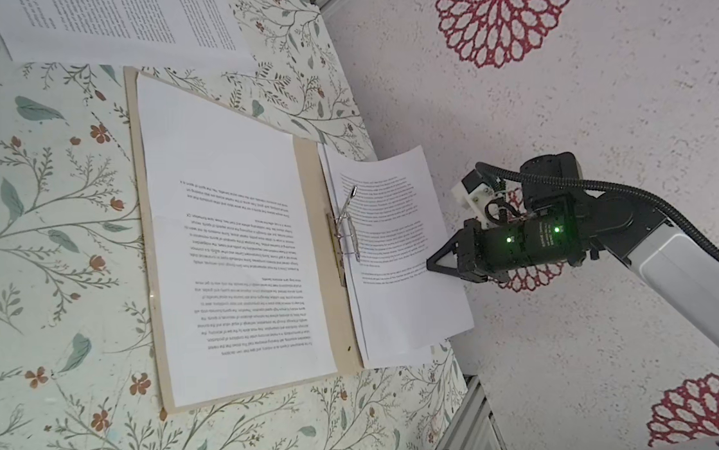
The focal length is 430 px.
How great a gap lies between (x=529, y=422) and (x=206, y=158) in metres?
0.71

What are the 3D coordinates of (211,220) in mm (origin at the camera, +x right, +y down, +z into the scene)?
(-150, -3, 437)

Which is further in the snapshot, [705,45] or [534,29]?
[534,29]

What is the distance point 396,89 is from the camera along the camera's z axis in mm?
828

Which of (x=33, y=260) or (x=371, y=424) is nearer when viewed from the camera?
(x=33, y=260)

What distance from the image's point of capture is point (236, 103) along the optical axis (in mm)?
537

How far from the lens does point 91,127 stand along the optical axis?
374 millimetres

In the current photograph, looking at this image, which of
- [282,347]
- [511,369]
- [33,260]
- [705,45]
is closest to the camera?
[33,260]

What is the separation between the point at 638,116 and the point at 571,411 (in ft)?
1.54

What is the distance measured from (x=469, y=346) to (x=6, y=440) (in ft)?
2.37

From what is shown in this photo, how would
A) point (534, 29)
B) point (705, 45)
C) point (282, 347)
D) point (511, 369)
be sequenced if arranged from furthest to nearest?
point (511, 369) → point (534, 29) → point (705, 45) → point (282, 347)

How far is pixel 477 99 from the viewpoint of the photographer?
760mm

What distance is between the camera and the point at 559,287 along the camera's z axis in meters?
0.73

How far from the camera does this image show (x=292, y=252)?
0.51 meters

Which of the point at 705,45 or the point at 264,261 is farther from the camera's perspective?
the point at 705,45

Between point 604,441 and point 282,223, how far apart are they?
2.180 ft

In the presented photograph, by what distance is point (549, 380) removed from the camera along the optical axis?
29.87 inches

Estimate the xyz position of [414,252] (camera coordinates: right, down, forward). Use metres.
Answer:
(0.083, 0.042, 0.668)

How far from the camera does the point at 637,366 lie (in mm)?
688

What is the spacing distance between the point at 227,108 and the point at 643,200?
468 millimetres

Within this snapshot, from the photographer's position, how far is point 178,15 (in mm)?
512

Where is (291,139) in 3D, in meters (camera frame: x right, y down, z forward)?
(-0.094, -0.106, 0.598)

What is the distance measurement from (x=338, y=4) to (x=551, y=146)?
46.3 centimetres
